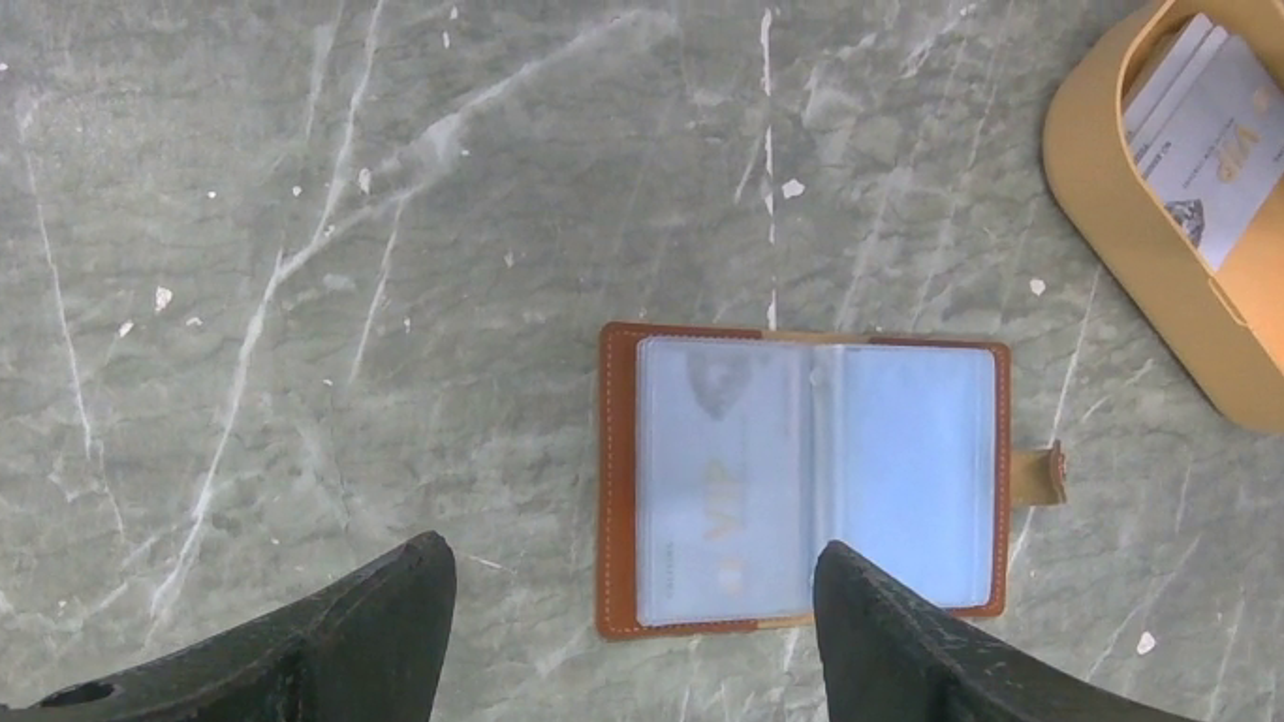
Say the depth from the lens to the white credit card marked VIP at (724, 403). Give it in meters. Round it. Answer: I'd say 0.27 m.
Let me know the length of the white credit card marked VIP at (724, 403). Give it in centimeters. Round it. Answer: Approximately 9 cm.
